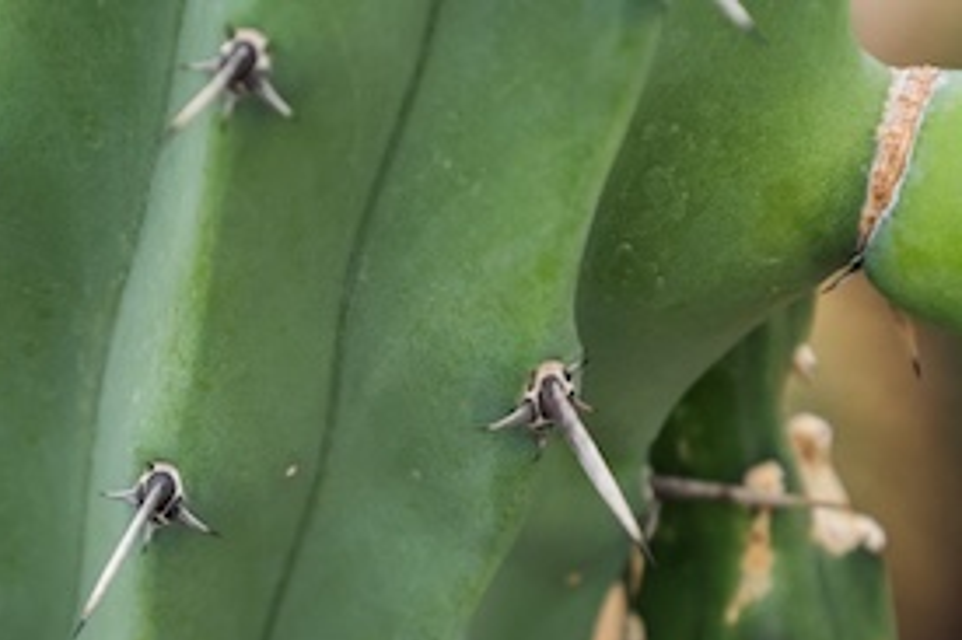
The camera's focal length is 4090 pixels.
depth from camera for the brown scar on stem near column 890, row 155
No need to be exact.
~13 in
